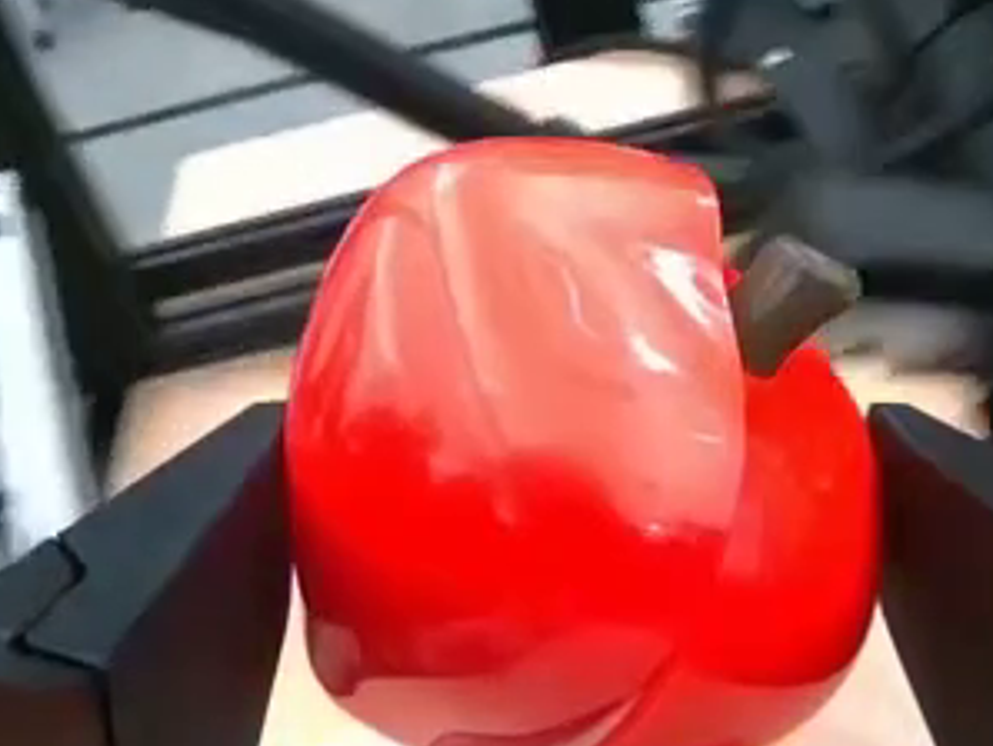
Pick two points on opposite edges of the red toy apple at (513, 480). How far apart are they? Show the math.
True span ≈ 5.0 cm
Opposite edges: (293, 510), (864, 433)
Span in the image = sqrt((864 - 293)^2 + (510 - 433)^2) = 576 px
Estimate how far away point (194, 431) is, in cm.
42.6
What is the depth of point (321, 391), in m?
0.094
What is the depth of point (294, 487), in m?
0.092
